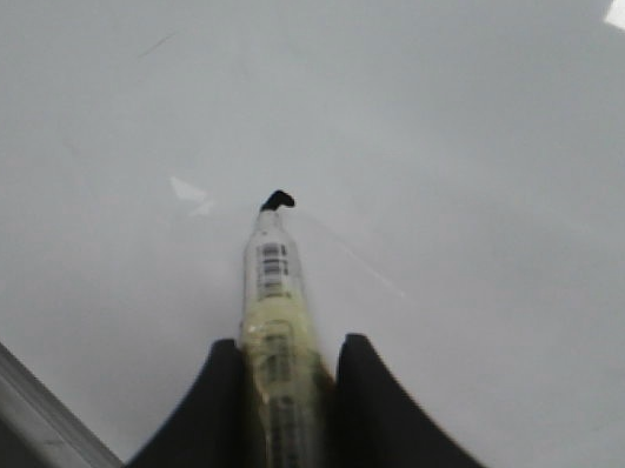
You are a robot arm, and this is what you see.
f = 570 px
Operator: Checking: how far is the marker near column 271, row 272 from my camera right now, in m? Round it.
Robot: 0.14
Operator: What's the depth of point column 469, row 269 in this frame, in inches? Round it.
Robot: 6
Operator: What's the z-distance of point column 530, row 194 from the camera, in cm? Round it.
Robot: 16
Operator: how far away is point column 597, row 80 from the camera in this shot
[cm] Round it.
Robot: 16
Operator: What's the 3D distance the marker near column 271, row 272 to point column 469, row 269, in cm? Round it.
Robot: 6
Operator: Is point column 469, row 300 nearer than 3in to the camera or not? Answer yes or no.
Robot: no
